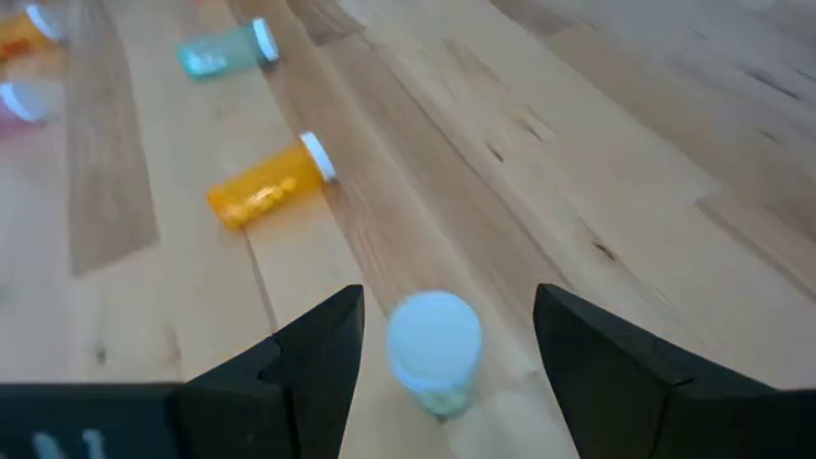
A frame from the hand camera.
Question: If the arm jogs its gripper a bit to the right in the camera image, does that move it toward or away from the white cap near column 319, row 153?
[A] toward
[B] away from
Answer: B

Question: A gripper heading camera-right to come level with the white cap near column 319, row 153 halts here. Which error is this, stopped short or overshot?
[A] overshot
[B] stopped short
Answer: A

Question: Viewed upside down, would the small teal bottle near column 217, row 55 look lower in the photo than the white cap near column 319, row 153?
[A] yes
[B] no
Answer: A

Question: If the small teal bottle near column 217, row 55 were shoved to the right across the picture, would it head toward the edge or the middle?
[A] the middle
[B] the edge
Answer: A

